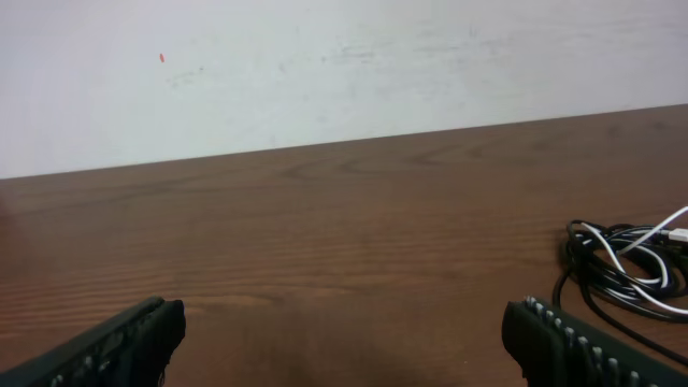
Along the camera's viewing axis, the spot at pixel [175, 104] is 22.0 inches out.
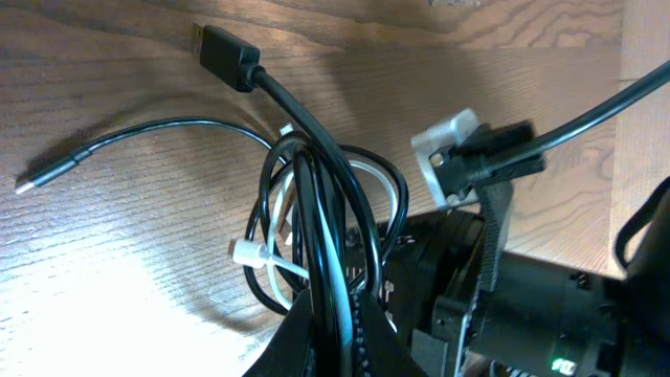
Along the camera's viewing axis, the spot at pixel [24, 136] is 5.8 inches out.
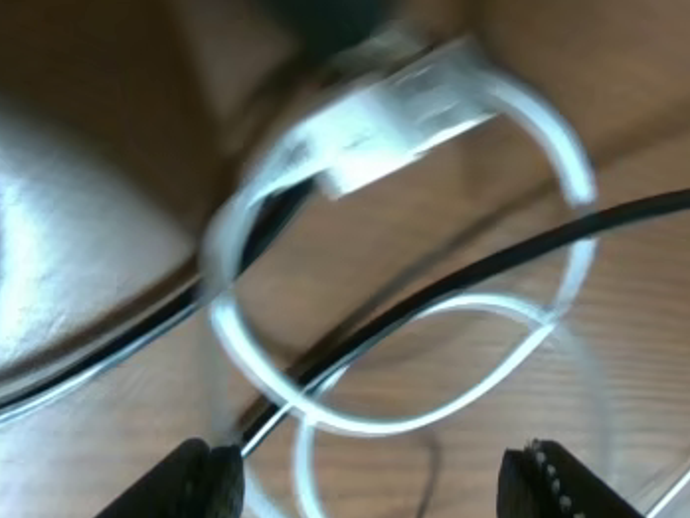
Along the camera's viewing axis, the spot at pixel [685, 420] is 9.8 inches out.
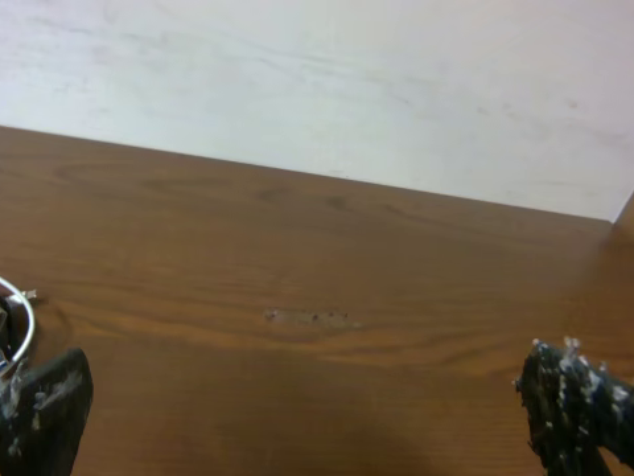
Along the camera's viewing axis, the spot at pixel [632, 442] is 2.6 inches out.
